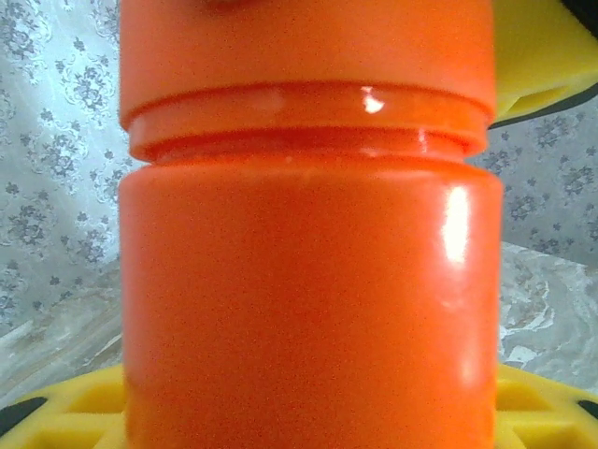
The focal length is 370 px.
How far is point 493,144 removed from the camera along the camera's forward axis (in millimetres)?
587

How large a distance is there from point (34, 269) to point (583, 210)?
77.6cm

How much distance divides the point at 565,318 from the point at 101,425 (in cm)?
53.1

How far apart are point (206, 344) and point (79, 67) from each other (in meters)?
0.48

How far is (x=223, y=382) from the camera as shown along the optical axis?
0.05 meters

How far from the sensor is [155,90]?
49 mm

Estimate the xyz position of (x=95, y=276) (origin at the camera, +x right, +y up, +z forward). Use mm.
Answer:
(-286, -71, 501)

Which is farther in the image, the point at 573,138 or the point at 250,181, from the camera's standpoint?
the point at 573,138

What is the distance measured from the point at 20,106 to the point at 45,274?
7.82 inches

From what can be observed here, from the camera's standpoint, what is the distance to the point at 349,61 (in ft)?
0.15

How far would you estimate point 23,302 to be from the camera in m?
0.43

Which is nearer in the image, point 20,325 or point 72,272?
point 20,325

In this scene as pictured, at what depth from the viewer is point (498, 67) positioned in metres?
0.07

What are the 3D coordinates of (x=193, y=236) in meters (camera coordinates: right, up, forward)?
(-0.014, -0.001, 0.047)

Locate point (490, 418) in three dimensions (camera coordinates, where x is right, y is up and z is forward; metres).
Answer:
(0.027, -0.028, 0.053)

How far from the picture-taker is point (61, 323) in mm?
422

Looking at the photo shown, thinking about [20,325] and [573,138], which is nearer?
[20,325]

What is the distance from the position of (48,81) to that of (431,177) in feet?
1.57

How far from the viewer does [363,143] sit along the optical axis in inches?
1.87

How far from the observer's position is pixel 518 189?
59.9 cm

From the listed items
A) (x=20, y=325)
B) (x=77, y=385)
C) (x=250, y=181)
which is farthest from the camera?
(x=20, y=325)

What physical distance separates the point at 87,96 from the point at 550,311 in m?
0.62

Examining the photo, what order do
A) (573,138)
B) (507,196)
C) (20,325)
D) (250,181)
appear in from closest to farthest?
(250,181) → (20,325) → (573,138) → (507,196)
